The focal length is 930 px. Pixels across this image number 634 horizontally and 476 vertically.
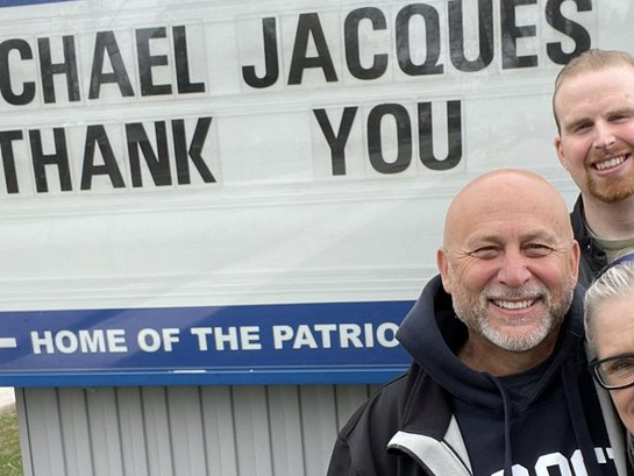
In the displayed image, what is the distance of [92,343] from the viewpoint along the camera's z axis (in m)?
2.86

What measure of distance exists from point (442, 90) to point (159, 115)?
82 cm

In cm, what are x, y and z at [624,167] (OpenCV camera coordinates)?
(67, -15, 203)

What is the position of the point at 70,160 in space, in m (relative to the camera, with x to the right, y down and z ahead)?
(-0.74, -0.23, 2.83)

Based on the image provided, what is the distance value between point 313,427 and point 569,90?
135 centimetres

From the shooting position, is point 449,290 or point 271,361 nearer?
point 449,290

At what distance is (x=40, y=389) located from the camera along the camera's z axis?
3068mm

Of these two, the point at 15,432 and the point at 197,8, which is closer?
the point at 197,8

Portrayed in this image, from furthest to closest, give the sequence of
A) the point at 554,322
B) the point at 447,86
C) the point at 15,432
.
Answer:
the point at 15,432
the point at 447,86
the point at 554,322

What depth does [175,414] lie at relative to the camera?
118 inches

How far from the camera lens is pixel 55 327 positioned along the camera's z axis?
9.43 feet

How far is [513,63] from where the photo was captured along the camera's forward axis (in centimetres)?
254

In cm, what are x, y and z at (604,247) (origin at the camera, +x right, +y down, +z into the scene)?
(66, 2, 213)

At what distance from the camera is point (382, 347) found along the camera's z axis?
8.75 ft

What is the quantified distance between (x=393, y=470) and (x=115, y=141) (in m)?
1.45

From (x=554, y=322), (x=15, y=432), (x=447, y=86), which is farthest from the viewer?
(x=15, y=432)

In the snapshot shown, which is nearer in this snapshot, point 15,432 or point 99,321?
point 99,321

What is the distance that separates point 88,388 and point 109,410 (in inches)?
4.4

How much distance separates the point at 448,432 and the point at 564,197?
0.97m

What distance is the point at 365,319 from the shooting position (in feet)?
8.81

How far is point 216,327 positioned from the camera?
2.77m

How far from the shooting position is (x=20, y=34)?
111 inches

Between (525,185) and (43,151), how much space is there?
161 cm
